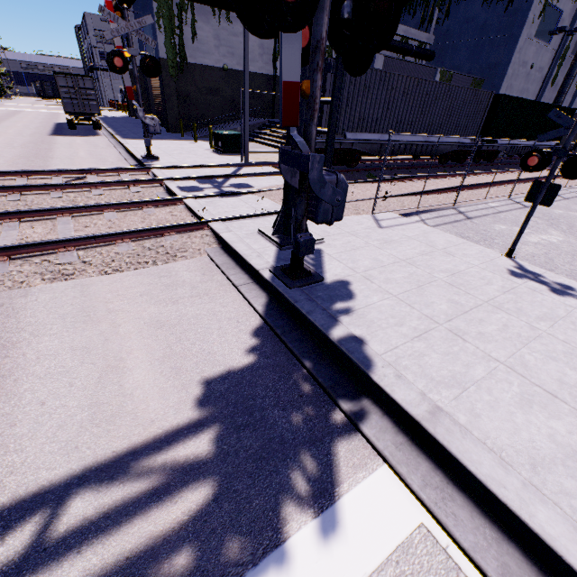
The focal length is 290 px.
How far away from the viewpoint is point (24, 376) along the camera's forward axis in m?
3.14

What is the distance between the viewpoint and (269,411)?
9.84ft

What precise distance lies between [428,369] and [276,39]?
31.3 metres

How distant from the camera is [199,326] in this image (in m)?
4.04

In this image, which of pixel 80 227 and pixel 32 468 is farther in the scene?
pixel 80 227

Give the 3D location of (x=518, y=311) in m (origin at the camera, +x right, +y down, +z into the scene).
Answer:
(3.59, 0.36, 4.50)

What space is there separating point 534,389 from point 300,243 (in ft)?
10.8

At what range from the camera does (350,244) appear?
630 cm

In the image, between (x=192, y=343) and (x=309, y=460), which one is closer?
(x=309, y=460)

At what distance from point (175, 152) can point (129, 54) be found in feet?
14.7

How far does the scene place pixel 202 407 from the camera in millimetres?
2986

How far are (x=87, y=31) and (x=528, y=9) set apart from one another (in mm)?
76282

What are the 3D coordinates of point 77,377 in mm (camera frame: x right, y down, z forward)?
(-2323, 980, 3184)

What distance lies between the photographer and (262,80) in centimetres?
2636

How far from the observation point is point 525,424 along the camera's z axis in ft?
9.14

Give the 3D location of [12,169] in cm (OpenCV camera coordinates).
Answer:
(-1041, -450, 1087)

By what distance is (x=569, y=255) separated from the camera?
25.7 ft

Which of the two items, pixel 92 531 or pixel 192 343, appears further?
pixel 192 343

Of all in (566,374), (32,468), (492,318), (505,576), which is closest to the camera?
(505,576)

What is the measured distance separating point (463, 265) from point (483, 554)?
491 cm

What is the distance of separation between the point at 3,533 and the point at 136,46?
37.9m

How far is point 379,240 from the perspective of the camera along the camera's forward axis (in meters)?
6.65

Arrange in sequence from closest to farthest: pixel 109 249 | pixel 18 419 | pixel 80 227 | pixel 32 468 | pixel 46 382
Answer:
pixel 32 468 → pixel 18 419 → pixel 46 382 → pixel 109 249 → pixel 80 227
